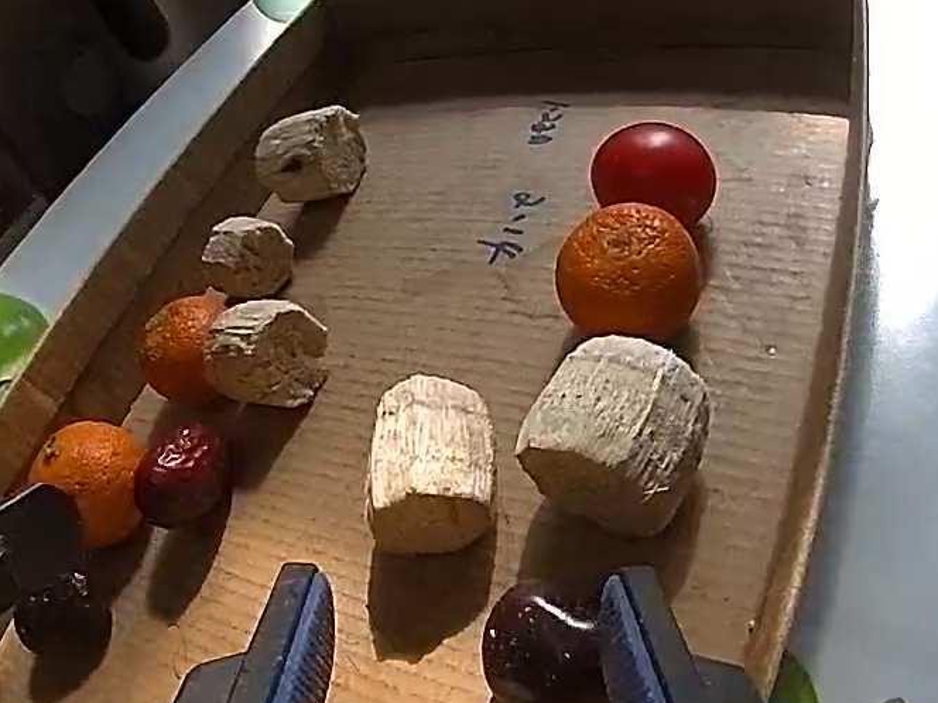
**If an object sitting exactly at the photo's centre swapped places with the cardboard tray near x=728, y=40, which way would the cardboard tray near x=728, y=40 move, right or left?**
Left

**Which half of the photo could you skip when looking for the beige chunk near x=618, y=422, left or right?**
Left

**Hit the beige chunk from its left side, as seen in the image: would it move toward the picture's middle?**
No

